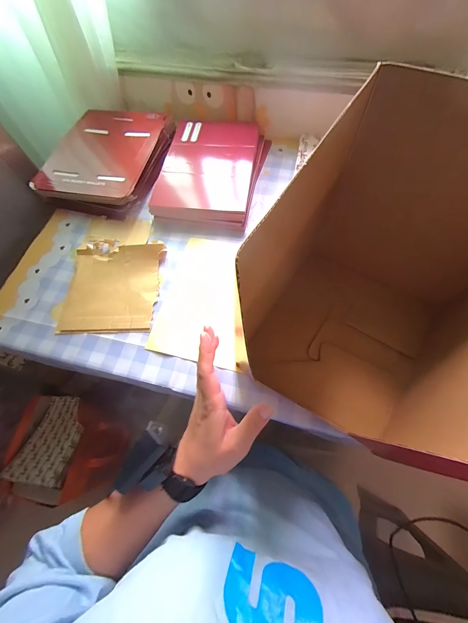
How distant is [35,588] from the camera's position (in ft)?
0.716

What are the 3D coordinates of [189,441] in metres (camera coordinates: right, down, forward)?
(-0.049, 0.144, 0.269)

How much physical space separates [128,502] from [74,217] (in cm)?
48.3

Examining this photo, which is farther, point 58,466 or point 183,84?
point 58,466

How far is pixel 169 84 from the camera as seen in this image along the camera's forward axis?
51.7cm

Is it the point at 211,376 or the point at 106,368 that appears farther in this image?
the point at 106,368

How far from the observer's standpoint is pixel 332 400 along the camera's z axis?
1.017ft

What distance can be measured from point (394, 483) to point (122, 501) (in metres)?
1.027

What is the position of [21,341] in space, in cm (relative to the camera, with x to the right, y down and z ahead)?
(-32.4, 4.5, 37.2)

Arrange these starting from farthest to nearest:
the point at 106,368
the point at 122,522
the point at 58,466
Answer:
the point at 58,466 > the point at 106,368 > the point at 122,522

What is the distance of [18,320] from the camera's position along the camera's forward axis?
1.261 feet

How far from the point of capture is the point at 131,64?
0.511 meters

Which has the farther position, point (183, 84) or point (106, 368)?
point (183, 84)

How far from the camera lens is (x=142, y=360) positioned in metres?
0.356

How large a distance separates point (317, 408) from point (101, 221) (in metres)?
0.497

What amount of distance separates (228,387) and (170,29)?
757 millimetres

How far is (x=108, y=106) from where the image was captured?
1.898 ft

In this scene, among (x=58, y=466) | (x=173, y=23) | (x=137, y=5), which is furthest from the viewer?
(x=58, y=466)

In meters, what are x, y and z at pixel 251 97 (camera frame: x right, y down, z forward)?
(0.037, -0.445, 0.506)

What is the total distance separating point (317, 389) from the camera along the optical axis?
12.50 inches

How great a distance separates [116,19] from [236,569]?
2.788ft

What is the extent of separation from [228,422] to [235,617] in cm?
13.2

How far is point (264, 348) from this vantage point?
335 mm
